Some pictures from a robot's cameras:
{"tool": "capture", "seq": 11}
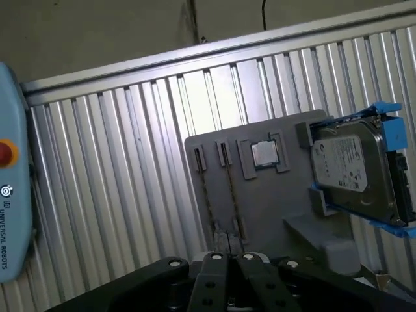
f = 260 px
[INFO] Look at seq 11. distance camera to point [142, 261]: 14.6 inches.
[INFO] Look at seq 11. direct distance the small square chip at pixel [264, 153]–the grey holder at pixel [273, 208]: 3.2 inches.
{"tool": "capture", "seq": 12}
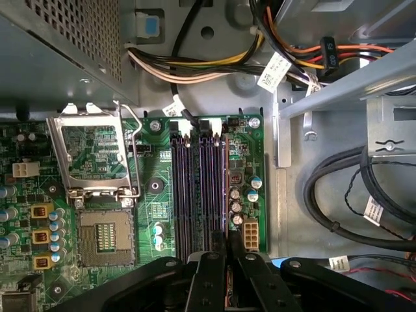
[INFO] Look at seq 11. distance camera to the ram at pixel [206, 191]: 14.4 inches.
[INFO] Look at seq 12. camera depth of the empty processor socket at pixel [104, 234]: 7.4 inches.
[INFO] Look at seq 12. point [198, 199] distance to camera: 7.2 inches.
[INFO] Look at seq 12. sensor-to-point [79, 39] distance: 4.0 inches.
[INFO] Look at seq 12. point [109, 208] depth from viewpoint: 7.3 inches.
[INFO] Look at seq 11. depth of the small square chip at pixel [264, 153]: 13.9 inches.
